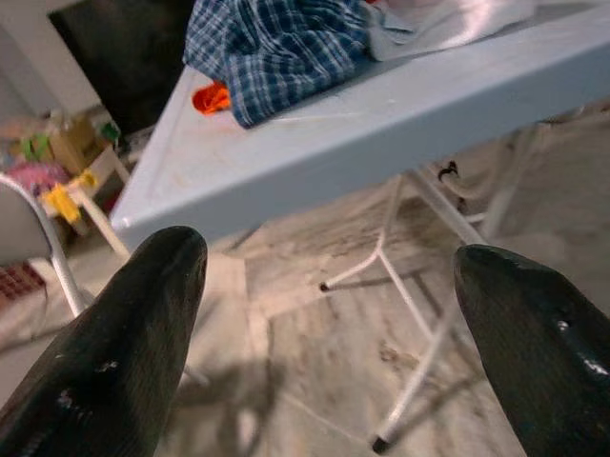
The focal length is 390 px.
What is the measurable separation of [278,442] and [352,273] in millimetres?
489

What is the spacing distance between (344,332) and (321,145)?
886mm

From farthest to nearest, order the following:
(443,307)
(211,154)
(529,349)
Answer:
(443,307)
(211,154)
(529,349)

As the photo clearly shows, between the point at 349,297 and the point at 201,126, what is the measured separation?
873mm

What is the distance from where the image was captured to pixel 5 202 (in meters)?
0.651

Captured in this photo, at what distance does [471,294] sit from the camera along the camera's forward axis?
95 mm

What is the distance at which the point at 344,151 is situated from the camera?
259 mm

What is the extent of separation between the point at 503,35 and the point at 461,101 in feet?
0.362

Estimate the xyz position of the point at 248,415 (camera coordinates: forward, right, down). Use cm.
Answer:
(95.8, -15.3, 46.3)

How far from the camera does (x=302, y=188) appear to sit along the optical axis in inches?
10.54

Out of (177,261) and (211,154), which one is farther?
(211,154)

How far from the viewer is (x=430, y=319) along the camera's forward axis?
101.3 centimetres

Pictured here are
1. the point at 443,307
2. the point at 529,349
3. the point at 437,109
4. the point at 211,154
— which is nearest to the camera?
the point at 529,349

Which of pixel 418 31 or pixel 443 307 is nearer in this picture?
pixel 418 31

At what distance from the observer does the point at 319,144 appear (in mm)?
257

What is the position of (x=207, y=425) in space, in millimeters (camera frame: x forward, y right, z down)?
(973, -259, 496)

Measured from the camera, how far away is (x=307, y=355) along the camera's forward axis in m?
1.047

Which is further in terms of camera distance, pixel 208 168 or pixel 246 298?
pixel 246 298

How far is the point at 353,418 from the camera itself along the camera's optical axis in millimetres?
871

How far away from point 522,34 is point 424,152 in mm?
136

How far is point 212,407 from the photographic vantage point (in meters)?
1.008

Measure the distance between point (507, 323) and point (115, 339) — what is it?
7.3 cm

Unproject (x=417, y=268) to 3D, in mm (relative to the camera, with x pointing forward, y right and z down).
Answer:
(1172, 327, 121)
